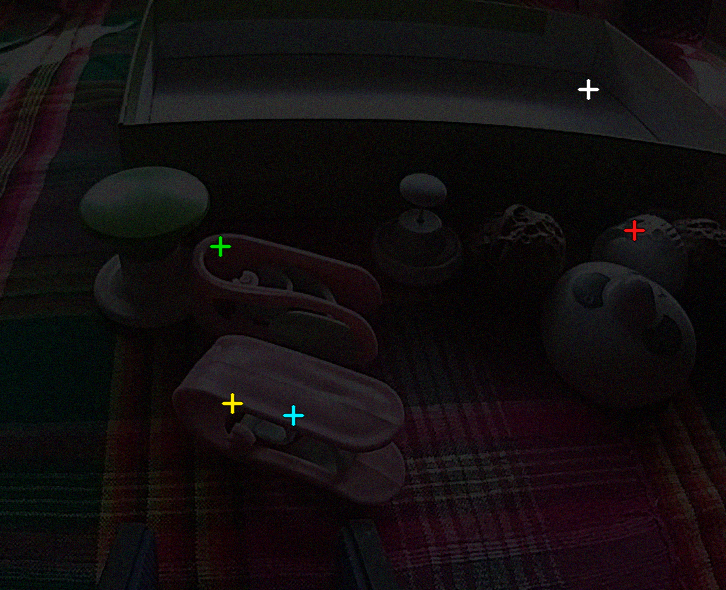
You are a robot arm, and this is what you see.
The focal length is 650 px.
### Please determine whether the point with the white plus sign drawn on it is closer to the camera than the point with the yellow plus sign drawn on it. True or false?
False.

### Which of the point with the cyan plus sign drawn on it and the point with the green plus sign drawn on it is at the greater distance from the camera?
It's the point with the green plus sign drawn on it.

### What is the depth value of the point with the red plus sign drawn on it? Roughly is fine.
Around 18cm.

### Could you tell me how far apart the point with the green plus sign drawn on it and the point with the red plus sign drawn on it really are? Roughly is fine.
My estimate is 12cm.

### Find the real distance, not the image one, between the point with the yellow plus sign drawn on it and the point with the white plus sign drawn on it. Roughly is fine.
approx 29cm

